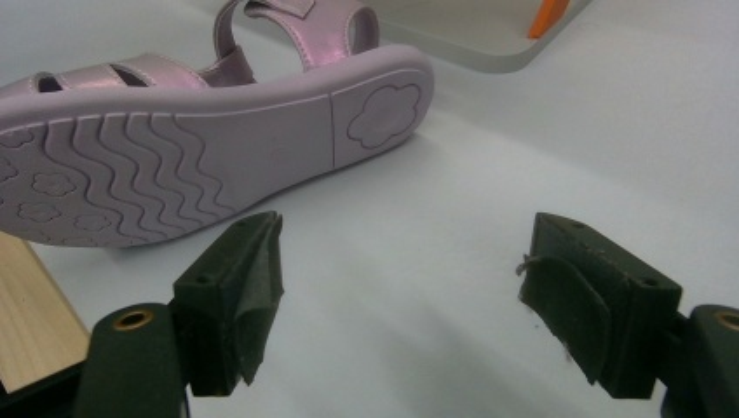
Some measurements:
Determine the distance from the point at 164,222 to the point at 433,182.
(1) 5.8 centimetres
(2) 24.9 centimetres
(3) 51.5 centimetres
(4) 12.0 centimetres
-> 4
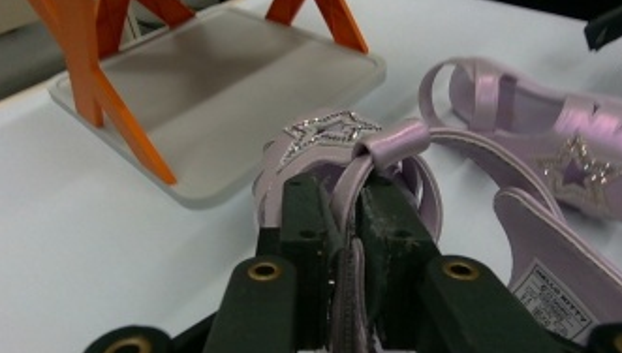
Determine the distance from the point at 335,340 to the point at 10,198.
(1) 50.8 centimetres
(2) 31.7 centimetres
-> 2
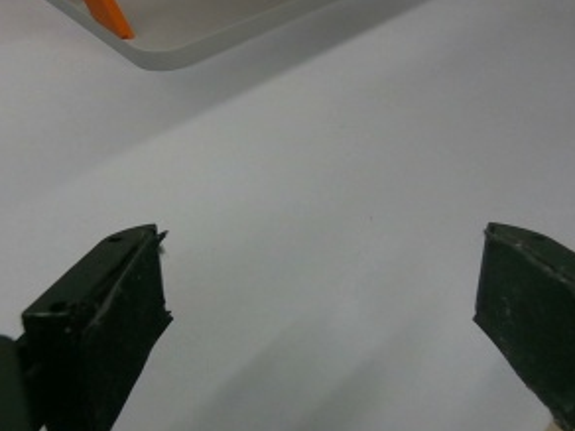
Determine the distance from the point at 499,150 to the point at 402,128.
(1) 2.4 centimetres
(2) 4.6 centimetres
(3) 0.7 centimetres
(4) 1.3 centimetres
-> 2
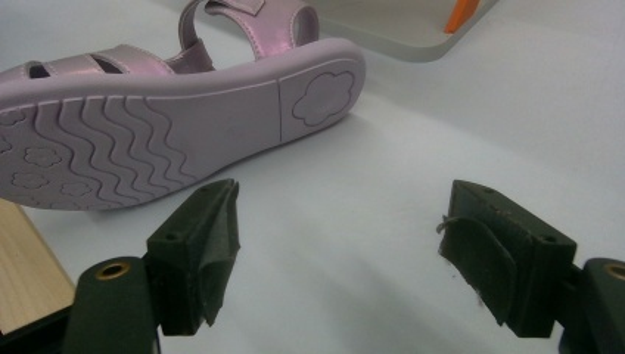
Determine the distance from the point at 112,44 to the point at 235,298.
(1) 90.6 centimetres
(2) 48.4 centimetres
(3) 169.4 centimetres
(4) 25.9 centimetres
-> 4
